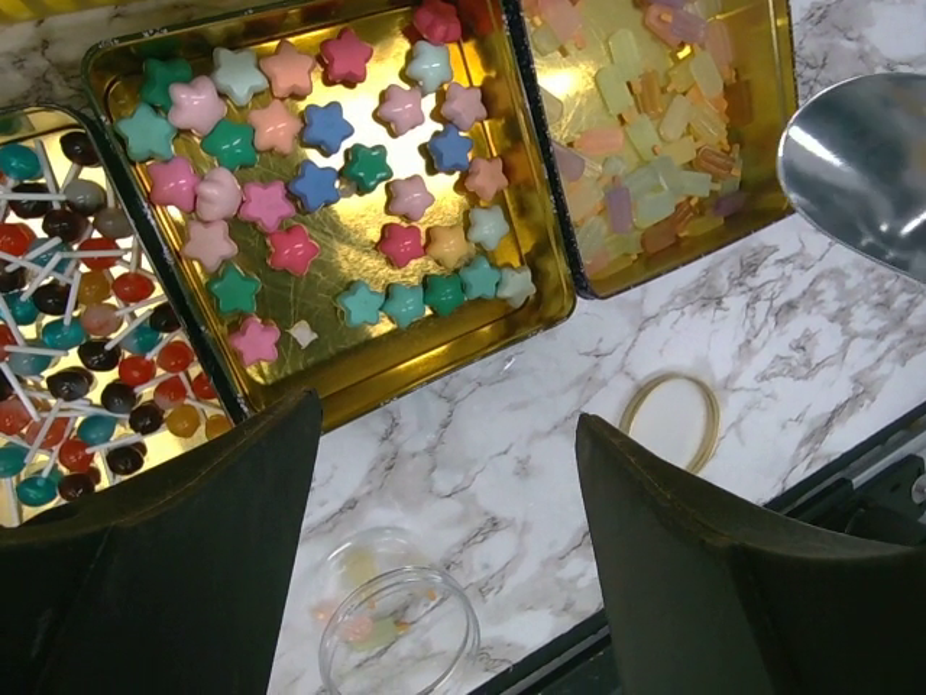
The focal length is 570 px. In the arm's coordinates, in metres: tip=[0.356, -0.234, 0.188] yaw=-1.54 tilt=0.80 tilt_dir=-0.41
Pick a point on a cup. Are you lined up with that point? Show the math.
Cup: pixel (398, 637)
Where the gripper would land if lowered vertically: (328, 344)
Offset right in the picture ~ 0.039 m
Offset up in the picture ~ -0.191 m
Picture right, in the arm's axes = (cos(yaw), sin(yaw)) = (cos(-1.54), sin(-1.54)) = (0.031, -1.000)
Picture up, in the arm's axes = (-sin(yaw), cos(yaw)) = (1.000, 0.031)
Move = offset right * picture right + offset up * picture up = 0.039 * (0.031, -1.000) + (-0.191) * (1.000, 0.031) = (-0.190, -0.045) m
Goal = tip + move = (0.356, -0.234) + (-0.190, -0.045) = (0.166, -0.279) m
Distance to move = sqrt((-0.190)**2 + (-0.045)**2) = 0.195 m
Lined up (within 0.02 m)? 0.195 >= 0.02, so no
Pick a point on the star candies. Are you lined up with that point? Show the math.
Star candies: pixel (333, 188)
Where the gripper would land if lowered vertically: (328, 344)
Offset right in the picture ~ 0.002 m
Offset up in the picture ~ 0.077 m
Picture right, in the arm's axes = (cos(yaw), sin(yaw)) = (cos(-1.54), sin(-1.54)) = (0.031, -1.000)
Picture up, in the arm's axes = (-sin(yaw), cos(yaw)) = (1.000, 0.031)
Move = offset right * picture right + offset up * picture up = 0.002 * (0.031, -1.000) + 0.077 * (1.000, 0.031) = (0.077, 0.000) m
Goal = tip + move = (0.356, -0.234) + (0.077, 0.000) = (0.433, -0.234) m
Distance to move = sqrt(0.077**2 + 0.000**2) = 0.077 m
Lined up (within 0.02 m)? 0.077 >= 0.02, so no
